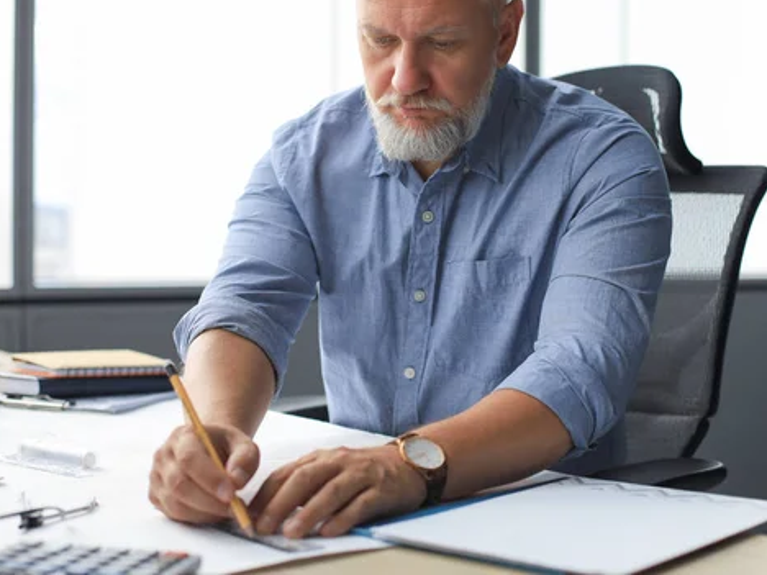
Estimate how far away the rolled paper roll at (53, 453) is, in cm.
129.6
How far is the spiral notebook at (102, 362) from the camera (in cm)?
185.6
